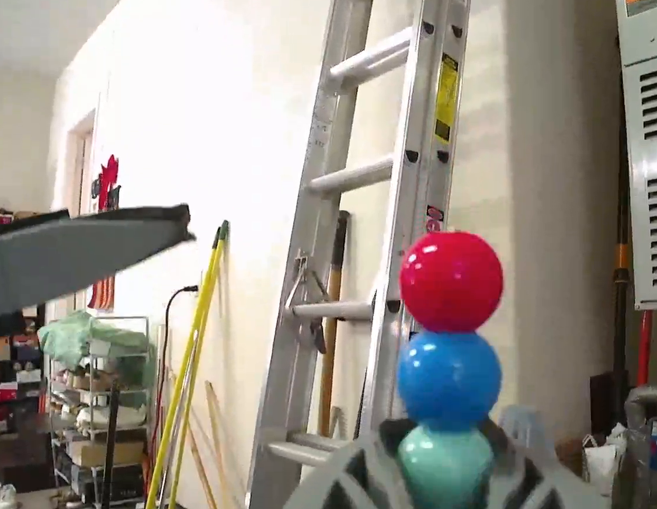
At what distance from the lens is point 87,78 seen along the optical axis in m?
4.358

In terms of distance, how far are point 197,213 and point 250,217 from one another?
18.20 inches

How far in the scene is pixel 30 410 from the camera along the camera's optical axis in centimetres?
457.4

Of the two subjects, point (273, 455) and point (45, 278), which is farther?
point (273, 455)

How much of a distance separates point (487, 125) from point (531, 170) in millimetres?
153

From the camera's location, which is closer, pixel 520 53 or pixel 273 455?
pixel 273 455

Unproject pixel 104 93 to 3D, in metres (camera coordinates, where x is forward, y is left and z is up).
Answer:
(3.937, 1.504, 1.073)

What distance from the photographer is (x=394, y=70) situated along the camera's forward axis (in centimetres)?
150.2

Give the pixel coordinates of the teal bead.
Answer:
[445, 472]

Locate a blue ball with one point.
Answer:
(450,358)

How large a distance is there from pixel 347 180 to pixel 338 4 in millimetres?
557

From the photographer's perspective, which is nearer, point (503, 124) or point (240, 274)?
point (503, 124)

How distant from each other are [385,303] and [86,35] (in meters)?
4.348

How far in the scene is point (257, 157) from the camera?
2.205 m

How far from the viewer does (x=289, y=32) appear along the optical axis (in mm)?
2107

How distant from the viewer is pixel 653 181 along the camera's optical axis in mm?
1025

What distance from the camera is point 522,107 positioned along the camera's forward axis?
1.343 metres

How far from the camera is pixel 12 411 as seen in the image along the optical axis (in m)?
4.511

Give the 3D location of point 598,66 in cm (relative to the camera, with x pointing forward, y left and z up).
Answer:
(162.7, -80.9, 59.3)
